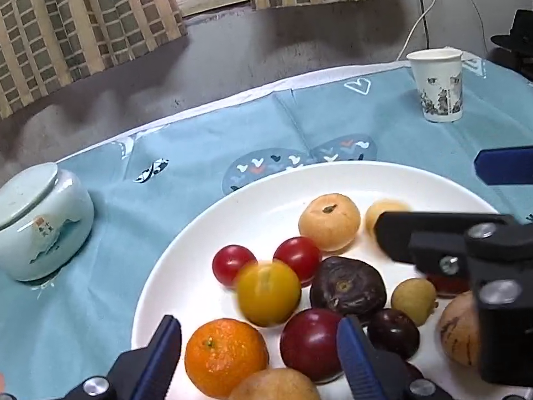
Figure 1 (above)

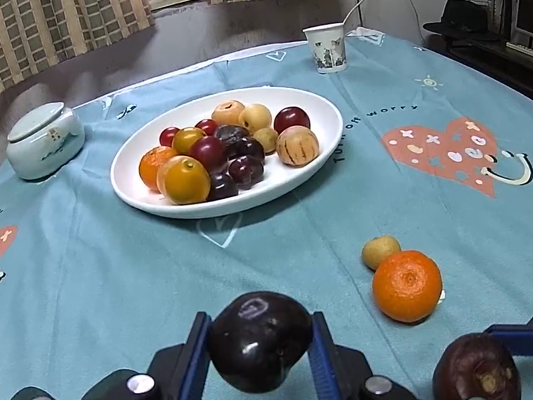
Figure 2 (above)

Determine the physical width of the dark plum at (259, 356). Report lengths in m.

~0.029 metres

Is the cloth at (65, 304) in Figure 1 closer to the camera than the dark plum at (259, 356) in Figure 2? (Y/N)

N

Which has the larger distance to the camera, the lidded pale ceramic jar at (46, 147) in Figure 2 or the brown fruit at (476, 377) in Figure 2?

the lidded pale ceramic jar

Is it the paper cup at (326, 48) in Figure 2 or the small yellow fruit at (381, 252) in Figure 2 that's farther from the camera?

the paper cup

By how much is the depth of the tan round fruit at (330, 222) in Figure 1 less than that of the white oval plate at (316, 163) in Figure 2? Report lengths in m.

0.049 metres

